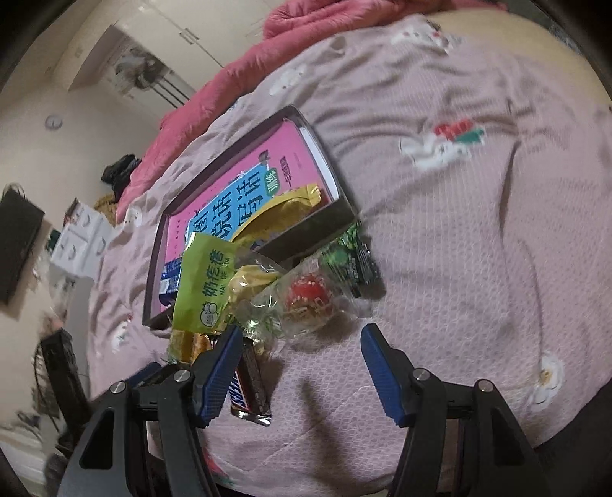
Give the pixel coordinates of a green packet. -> (206, 283)
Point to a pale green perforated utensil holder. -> Pale green perforated utensil holder not visible
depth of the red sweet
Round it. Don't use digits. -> Thirteen centimetres
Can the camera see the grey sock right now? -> Nope
